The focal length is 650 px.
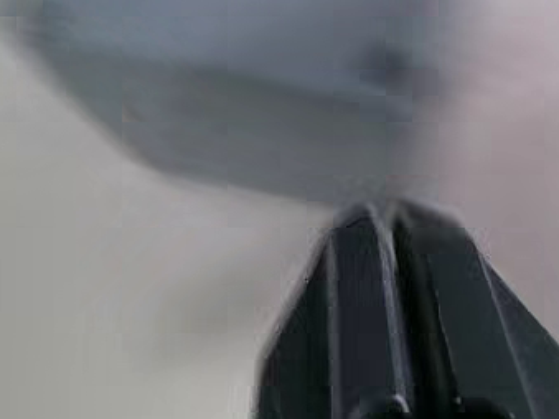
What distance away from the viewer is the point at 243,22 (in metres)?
0.101

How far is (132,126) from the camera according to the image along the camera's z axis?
0.432 ft

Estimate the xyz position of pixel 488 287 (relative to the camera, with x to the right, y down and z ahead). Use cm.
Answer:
(2.3, 0.9, 7.1)

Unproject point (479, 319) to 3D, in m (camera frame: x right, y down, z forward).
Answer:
(0.021, 0.012, 0.067)

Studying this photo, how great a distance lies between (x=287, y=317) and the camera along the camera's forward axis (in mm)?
75

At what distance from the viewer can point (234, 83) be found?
0.333ft

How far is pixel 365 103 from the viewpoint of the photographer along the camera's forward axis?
95 millimetres

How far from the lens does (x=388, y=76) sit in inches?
3.72

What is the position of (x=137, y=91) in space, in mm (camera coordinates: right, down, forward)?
(-24, -20, 114)

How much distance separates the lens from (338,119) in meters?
0.104

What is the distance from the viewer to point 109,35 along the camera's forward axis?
102 mm

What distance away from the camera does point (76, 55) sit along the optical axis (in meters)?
0.105
